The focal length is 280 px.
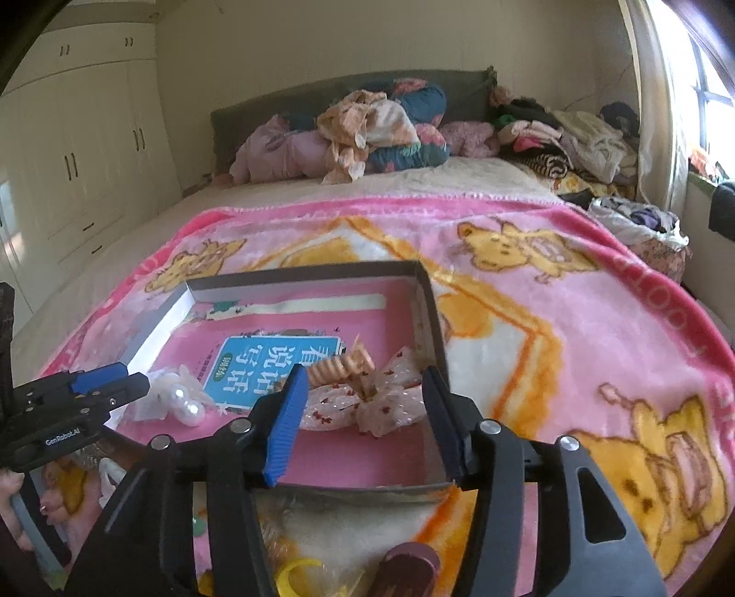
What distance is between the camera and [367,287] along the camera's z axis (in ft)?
1.003

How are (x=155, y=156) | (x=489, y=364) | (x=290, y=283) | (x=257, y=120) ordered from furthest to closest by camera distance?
(x=155, y=156), (x=257, y=120), (x=290, y=283), (x=489, y=364)

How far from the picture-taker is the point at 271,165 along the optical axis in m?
1.174

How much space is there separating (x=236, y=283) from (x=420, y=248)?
0.851ft

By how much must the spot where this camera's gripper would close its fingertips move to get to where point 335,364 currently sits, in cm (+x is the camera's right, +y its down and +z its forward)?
(-2.1, 0.6, 6.0)

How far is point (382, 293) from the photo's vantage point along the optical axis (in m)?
0.304

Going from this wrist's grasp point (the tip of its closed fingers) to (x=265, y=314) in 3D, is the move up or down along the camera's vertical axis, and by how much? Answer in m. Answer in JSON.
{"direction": "up", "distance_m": 0.023}

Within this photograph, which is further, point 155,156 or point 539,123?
point 155,156

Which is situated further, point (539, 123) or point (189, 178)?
point (189, 178)

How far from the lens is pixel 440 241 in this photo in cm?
41.6

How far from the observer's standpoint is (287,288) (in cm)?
31.5

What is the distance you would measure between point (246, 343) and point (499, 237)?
1.269 feet

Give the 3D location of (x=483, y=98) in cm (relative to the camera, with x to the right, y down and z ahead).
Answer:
(77.1, -132.6, 135.6)

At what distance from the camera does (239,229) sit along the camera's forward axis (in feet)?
1.803

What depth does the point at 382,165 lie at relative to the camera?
100.2 cm

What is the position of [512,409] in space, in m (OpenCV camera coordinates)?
(0.104, 0.076, 0.170)

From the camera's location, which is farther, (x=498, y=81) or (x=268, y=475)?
(x=498, y=81)

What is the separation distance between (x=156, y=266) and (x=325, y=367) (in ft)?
1.799

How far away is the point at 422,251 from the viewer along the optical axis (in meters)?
0.399

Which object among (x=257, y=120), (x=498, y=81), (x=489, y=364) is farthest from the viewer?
(x=257, y=120)

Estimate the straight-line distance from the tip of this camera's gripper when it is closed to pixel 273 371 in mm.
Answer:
128

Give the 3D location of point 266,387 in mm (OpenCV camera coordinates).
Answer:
(-81, 70, 214)

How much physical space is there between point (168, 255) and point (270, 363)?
0.494m

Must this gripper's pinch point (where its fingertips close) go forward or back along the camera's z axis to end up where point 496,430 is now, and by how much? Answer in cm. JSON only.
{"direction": "back", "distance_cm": 6.0}

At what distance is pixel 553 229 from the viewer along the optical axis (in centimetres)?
41.9

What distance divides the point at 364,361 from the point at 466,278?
19.0 centimetres

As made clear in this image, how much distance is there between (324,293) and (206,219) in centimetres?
55.4
